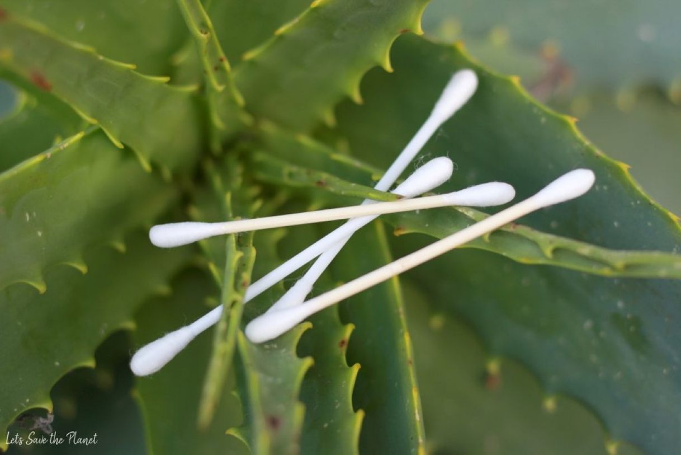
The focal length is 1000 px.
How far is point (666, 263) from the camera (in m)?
0.18
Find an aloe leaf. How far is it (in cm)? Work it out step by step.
Location: (224, 272)
Edges: (206, 426), (232, 153)
Size in the image = √((232 - 206)² + (426 - 153)²) = 274 px
True size ≈ 5.3 cm
Distance = focal length × true size / size in the image = 1000 × 5.3 / 274 = 19.3 cm
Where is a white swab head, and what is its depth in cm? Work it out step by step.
Location: (181, 233)
Edges: (149, 237), (219, 228)
Size in the image = √((219 - 149)² + (237 - 228)²) = 71 px
True size ≈ 1.4 cm
Distance = focal length × true size / size in the image = 1000 × 1.4 / 71 = 19.7 cm
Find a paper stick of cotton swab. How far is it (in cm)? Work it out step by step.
Location: (329, 214)
Edges: (149, 236), (514, 192)
Size in the image = √((514 - 149)² + (236 - 192)²) = 368 px
True size ≈ 7.5 cm
Distance = focal length × true size / size in the image = 1000 × 7.5 / 368 = 20.4 cm
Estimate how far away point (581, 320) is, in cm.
23.4
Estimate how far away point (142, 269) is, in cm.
24.6
